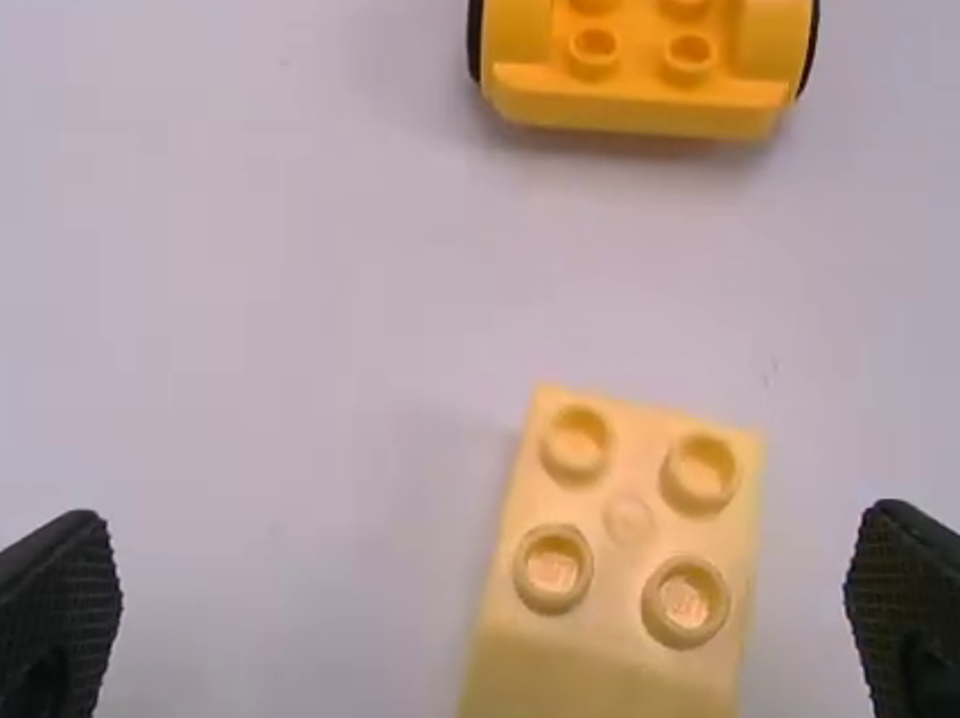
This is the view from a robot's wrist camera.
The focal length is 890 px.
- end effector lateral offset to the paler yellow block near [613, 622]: 1.5 centimetres right
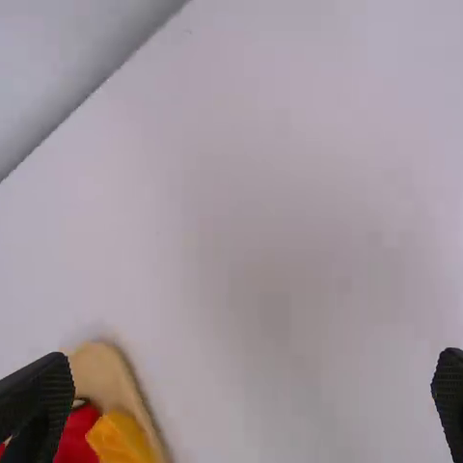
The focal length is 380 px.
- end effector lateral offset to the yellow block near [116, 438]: 11.1 centimetres left
